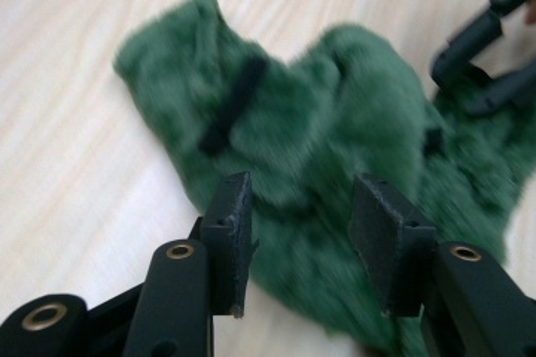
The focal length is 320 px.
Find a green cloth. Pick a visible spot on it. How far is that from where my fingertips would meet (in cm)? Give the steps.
Where the fingertips would meet: at (301, 200), depth ≈ 11.4 cm
Green cloth: at (338, 118), depth ≈ 14.7 cm
Forward = object depth - fingertip depth = 14.7 - 11.4 = 3.3 cm
Right of the fingertips ≈ 2.0 cm
Down from the fingertips ≈ -3.5 cm
Straight-line distance = sqrt(forward^2 + right^2 + down^2) = sqrt(3.3^2 + 2.0^2 + (-3.5)^2) = 5.2 cm
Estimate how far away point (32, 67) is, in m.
0.21
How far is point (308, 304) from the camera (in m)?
0.15
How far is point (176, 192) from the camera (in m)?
0.18
